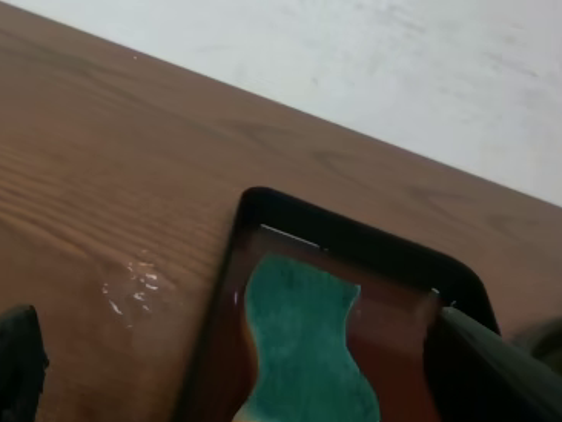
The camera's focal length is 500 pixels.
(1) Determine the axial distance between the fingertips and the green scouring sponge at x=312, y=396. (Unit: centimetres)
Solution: 10.0 centimetres
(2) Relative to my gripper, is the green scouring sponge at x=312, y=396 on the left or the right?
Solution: right
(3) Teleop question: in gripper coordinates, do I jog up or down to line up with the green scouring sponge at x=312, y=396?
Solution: down
